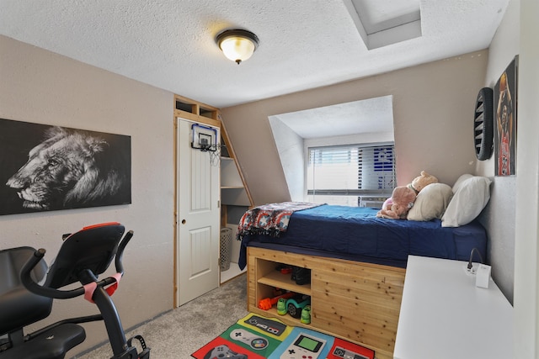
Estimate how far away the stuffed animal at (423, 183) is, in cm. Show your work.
Endpoints: (415, 193), (434, 176)
True span ~ 23.5 cm
Apparent span = sqrt((434 - 415)**2 + (193 - 176)**2) = 25 px
Focal length ~ 250 px
Distance from the camera = focal length * true span / apparent span = 250 * 23.5 / 25 = 235.0 cm
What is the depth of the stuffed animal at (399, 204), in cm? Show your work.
Endpoints: (409, 186), (388, 218)
True span ~ 33.9 cm
Apparent span = sqrt((409 - 388)**2 + (218 - 186)**2) = 38 px
Distance from the camera = focal length * true span / apparent span = 250 * 33.9 / 38 = 223.0 cm
